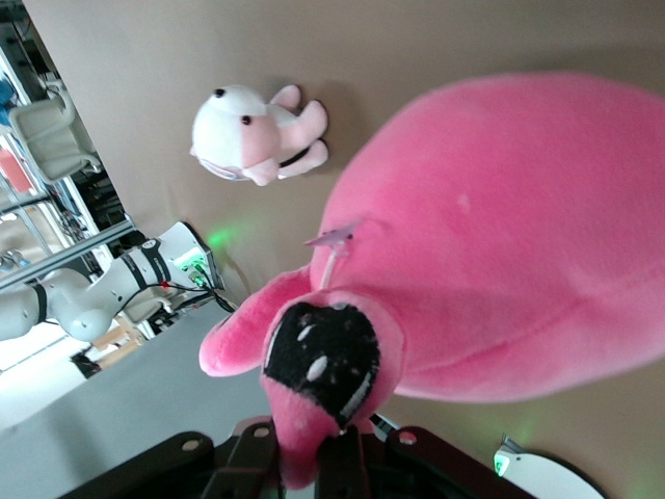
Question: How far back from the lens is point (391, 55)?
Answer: 429 millimetres

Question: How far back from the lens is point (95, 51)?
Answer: 1028 millimetres

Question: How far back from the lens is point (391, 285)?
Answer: 145 millimetres

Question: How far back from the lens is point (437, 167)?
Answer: 161 millimetres

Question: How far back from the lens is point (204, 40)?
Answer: 660 millimetres

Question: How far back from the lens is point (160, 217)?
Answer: 1370 millimetres

